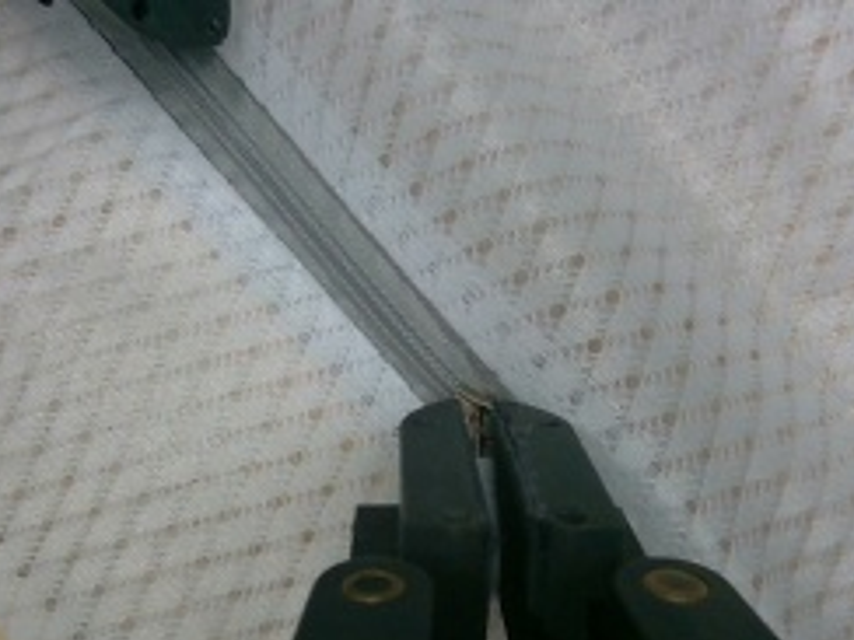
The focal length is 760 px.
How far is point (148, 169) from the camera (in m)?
0.12
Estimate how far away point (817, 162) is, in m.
0.11
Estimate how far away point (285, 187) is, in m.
0.12
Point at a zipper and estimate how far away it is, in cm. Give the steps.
Position in the image: (183, 75)
Edge pixels: (264, 218), (317, 172)
Size in the image = sqrt((317 - 264)^2 + (218 - 172)^2) = 70 px
Real size: about 1.1 cm
Distance from the camera = focal length * real size / size in the image = 760 * 1.1 / 70 = 11.9 cm
